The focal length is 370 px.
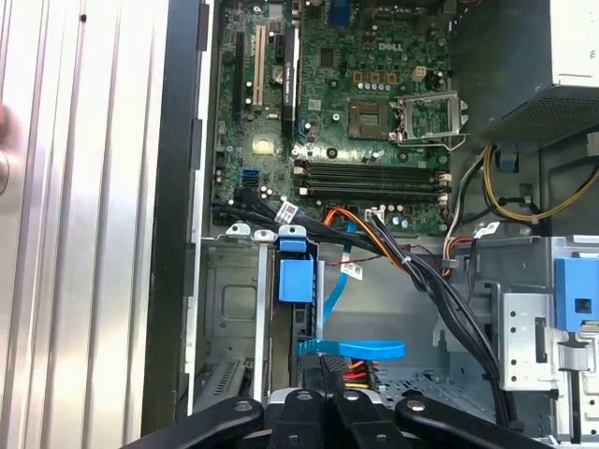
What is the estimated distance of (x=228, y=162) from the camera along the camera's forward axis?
1.238 ft

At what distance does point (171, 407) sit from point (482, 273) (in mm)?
267

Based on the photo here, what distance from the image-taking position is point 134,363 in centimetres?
37.4

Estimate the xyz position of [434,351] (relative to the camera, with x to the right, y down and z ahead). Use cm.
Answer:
(14.5, 12.8, 39.0)

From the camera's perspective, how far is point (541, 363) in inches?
9.17

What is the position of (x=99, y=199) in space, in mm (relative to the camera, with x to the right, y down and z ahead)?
(-208, -32, 387)

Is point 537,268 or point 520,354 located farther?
point 537,268

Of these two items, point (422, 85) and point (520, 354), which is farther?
point (422, 85)

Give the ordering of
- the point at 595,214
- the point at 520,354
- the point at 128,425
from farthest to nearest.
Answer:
1. the point at 128,425
2. the point at 595,214
3. the point at 520,354

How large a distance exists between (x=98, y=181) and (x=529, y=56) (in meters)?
0.41

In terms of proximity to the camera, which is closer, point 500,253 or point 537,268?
point 537,268

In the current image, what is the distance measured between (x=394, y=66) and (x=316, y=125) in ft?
0.35

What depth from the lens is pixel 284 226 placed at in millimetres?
235

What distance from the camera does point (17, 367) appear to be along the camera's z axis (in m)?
0.37

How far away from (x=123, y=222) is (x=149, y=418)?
23.5 cm

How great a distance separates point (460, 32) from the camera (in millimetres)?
391

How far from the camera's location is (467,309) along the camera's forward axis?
292 millimetres

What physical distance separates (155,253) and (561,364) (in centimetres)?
26.1

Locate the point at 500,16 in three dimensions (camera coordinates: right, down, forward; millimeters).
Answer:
(175, -185, 318)

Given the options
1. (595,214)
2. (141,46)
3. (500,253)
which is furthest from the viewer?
(141,46)

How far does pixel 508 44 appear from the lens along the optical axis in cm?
30.4

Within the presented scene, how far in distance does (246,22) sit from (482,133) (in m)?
0.27

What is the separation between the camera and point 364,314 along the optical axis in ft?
1.29
